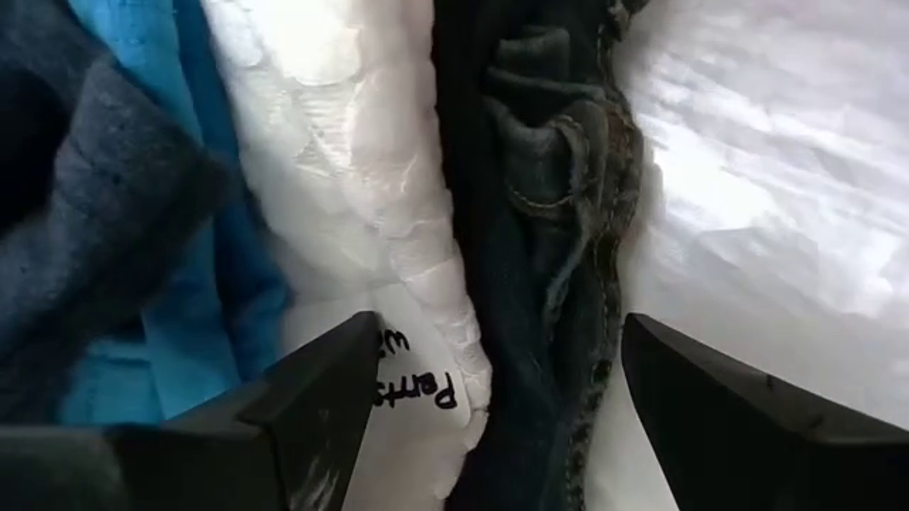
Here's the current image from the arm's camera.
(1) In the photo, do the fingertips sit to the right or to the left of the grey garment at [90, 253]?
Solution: right
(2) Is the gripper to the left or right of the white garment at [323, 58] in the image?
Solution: right
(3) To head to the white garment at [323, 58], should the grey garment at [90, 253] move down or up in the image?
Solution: up
